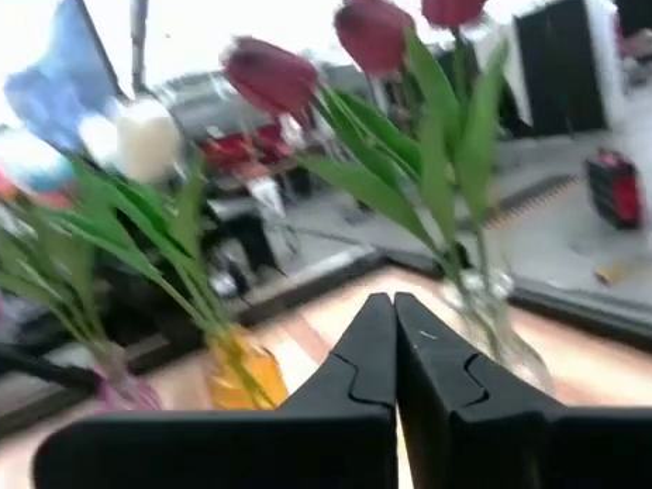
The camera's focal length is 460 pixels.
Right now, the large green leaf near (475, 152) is 15.6 cm from the gripper tips.
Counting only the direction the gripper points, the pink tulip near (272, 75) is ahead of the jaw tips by 13.5 cm.
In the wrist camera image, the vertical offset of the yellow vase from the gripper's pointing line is 16.8 cm down.
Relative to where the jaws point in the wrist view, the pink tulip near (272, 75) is 5.2 cm up.
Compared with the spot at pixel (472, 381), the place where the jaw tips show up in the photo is higher.
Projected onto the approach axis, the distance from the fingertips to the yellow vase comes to 22.7 cm.
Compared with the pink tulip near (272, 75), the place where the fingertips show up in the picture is lower.
